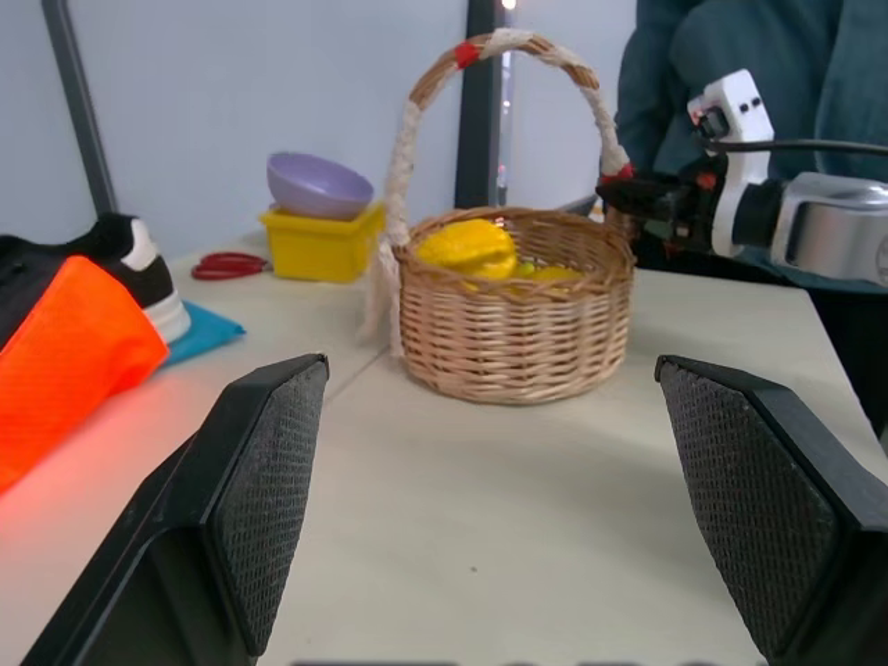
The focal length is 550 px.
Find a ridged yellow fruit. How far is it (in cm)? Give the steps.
Position in the image: (476, 249)
Edge pixels: (433, 233), (516, 260)
Size in the image = sqrt((516 - 433)^2 + (260 - 233)^2) = 87 px
Physical size ≈ 7.0 cm
Depth = focal length * physical size / size in the image = 550 * 7.0 / 87 = 44.3 cm
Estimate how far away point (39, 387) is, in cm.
32.8
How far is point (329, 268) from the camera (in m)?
0.638
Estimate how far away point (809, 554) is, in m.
0.063
